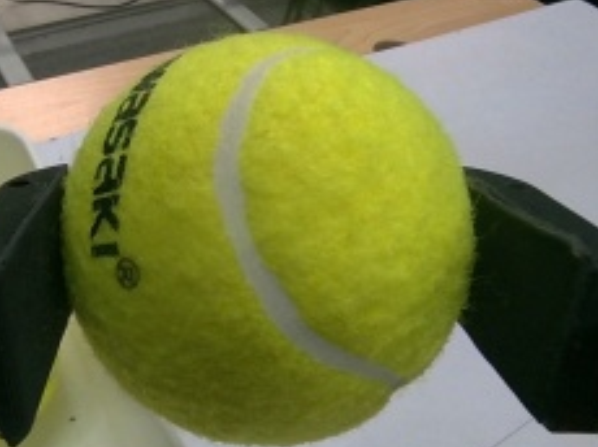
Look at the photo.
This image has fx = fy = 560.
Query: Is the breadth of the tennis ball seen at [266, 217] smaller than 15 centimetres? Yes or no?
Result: Yes.
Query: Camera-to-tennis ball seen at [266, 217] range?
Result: Approximately 7.4 centimetres.
